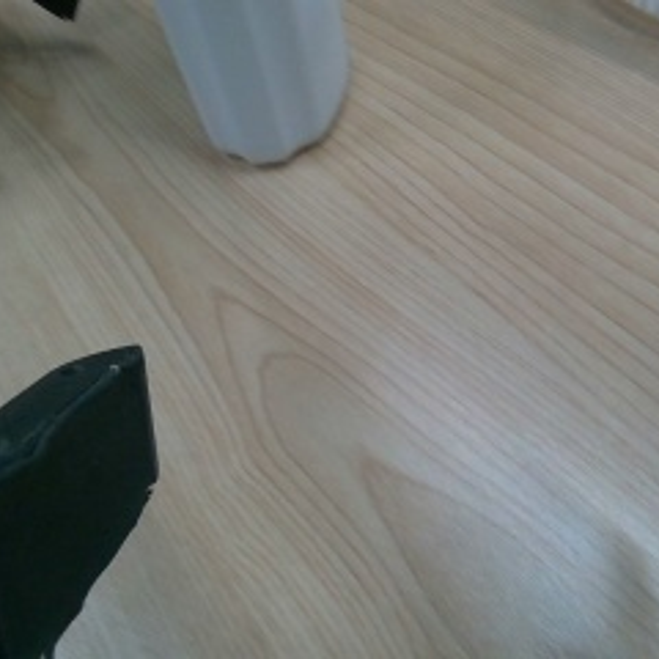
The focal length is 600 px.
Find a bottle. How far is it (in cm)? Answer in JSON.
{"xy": [259, 48], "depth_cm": 17.7}
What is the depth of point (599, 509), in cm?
13.5
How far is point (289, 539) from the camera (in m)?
0.138
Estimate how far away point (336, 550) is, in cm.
13.6
